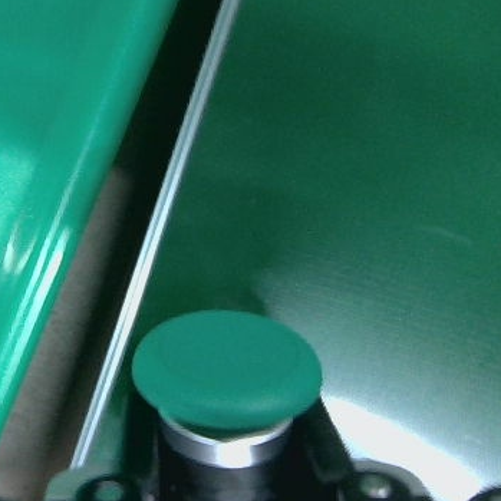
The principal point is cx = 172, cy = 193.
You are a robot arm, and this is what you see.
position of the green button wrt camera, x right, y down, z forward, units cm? (0.9, 3.8, 14.4)
